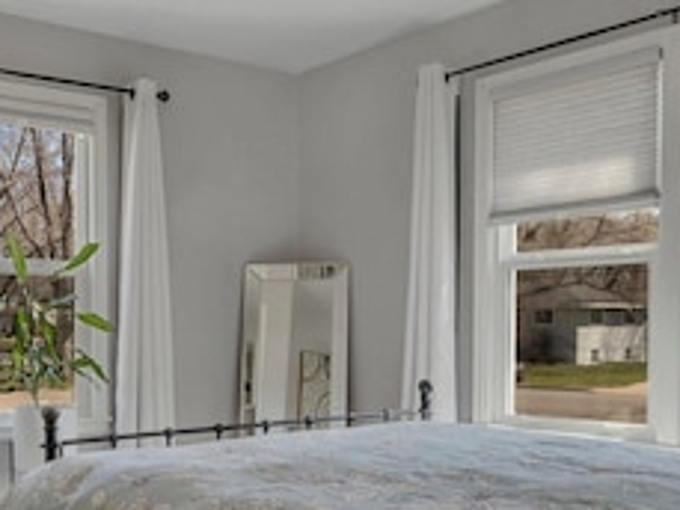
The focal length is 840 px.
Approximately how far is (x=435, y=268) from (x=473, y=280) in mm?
188

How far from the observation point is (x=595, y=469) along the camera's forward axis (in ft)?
6.93

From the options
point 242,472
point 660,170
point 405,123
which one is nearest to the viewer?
point 242,472

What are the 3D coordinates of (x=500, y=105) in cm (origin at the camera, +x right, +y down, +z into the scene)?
(67, -64, 395)

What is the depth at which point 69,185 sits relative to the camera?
157 inches

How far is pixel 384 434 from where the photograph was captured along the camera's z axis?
2740 mm

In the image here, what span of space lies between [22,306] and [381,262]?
5.93 ft

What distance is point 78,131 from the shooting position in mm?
3959

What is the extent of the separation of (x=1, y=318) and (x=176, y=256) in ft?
3.20

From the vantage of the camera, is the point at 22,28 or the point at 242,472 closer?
the point at 242,472

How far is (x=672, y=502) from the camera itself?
1.72 m

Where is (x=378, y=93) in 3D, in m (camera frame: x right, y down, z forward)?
(0.16, -0.80, 4.46)

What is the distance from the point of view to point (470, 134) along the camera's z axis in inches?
158

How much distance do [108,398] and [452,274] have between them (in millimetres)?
1732

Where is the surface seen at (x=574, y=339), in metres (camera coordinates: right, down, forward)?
(0.97, 0.38, 3.77)

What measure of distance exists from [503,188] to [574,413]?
3.39 ft

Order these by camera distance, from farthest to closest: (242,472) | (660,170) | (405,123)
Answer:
1. (405,123)
2. (660,170)
3. (242,472)

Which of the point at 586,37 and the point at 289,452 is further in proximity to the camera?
the point at 586,37

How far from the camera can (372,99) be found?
450 centimetres

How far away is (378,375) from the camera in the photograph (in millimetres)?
4303

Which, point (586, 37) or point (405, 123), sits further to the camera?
point (405, 123)

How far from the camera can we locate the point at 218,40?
168 inches

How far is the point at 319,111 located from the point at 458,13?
98 cm
